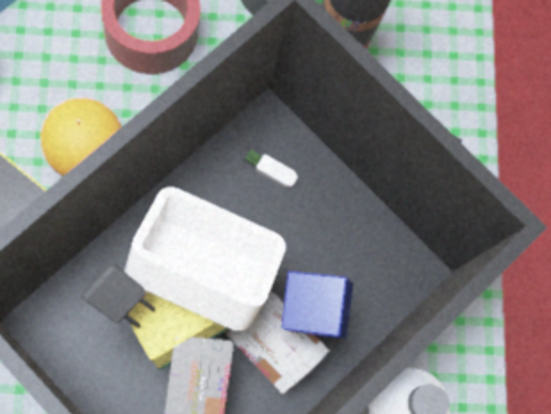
Q1. Estimate the distance that separates the card located at (x=198, y=386) and point (x=172, y=65). Measure in cm. Leave out the unit.
A1. 35.2

Q2. At what distance from the camera does point (x=355, y=74) appear? Measure in cm. Leave out the unit.
A2. 71.5

Q3. How distant is point (x=197, y=97) from point (x=314, y=86)? Measure in cm. Leave out the unit.
A3. 13.7

Q4. For point (x=211, y=0) and point (x=197, y=97), whose distance to the camera is larger?
A4. point (x=211, y=0)

Q5. How far off is the card located at (x=198, y=386) from whoever took this picture? Measure in cm. Leave out the unit.
A5. 67.9

